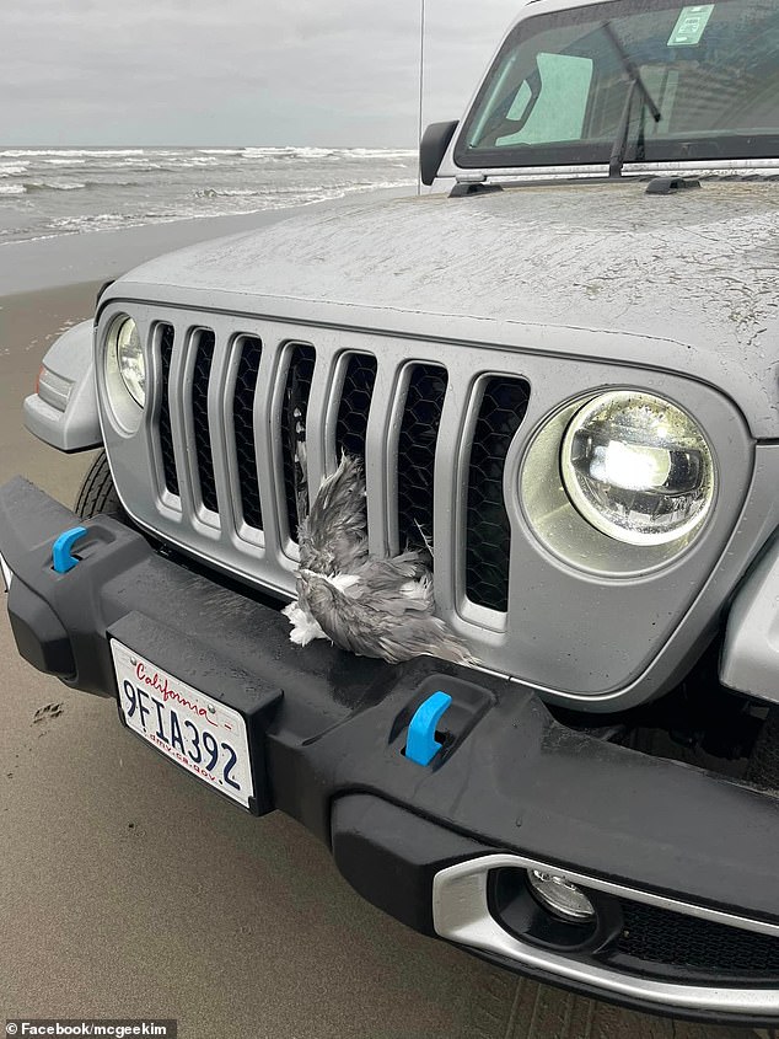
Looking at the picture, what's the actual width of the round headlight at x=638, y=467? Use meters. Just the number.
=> 0.220
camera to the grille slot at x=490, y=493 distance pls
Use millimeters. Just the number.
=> 1709
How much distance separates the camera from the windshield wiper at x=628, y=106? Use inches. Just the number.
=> 103.8
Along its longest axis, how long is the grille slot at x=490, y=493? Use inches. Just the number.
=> 12.7
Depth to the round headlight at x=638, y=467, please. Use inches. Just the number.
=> 62.9
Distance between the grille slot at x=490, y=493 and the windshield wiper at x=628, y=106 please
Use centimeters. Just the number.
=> 132.8
